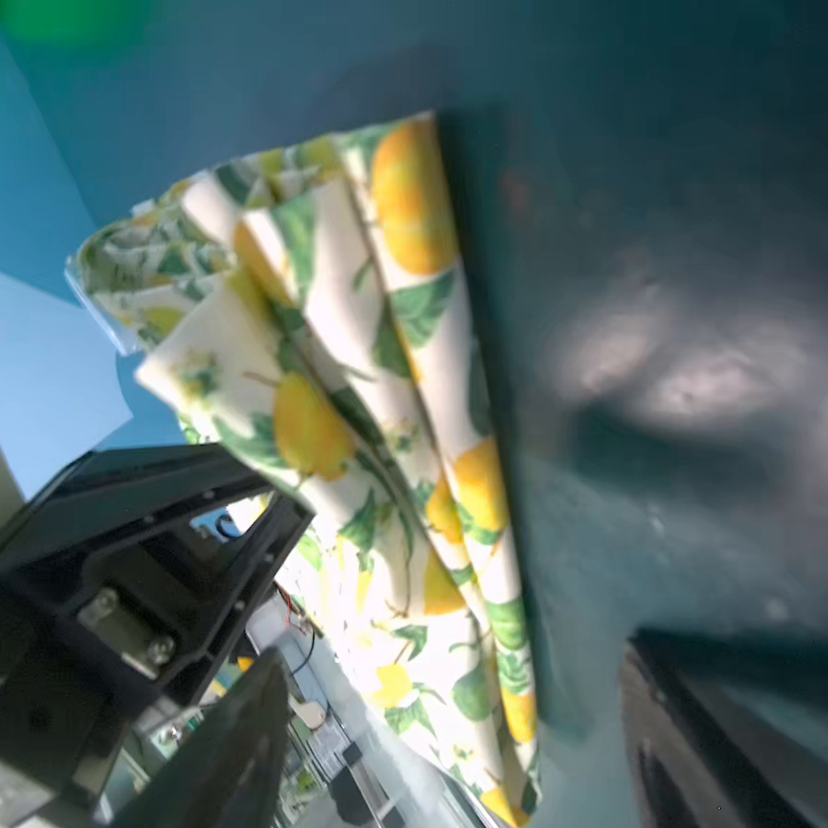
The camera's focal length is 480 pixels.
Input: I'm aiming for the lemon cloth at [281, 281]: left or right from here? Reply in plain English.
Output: To grasp the lemon cloth at [281, 281], the jaws have to slide left.
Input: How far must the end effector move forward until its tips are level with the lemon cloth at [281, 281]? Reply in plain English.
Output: The remaining forward travel before the fingers are even with the lemon cloth at [281, 281] is 2.7 cm.
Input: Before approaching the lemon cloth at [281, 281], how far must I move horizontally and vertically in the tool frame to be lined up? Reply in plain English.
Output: The alignment correction needed for the lemon cloth at [281, 281] in the gripper's frame is 3.0 cm to the left and 6.9 cm up.
